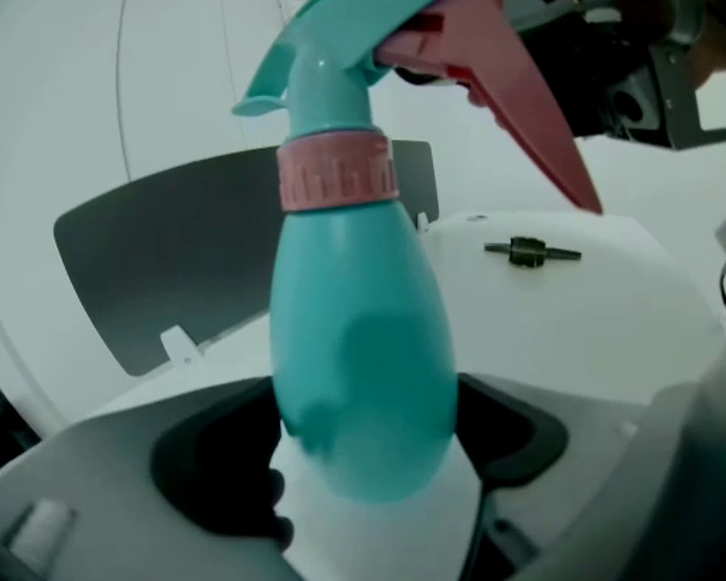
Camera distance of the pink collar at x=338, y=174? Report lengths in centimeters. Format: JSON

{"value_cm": 5.7}

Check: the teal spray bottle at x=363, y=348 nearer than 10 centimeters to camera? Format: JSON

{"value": true}

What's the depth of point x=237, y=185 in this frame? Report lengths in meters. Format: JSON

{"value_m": 0.254}

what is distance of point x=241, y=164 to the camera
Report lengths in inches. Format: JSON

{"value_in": 9.8}

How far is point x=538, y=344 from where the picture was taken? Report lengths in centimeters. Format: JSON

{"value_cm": 16.8}

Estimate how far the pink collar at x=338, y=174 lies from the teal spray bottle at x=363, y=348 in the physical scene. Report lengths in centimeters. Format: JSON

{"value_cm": 5.3}

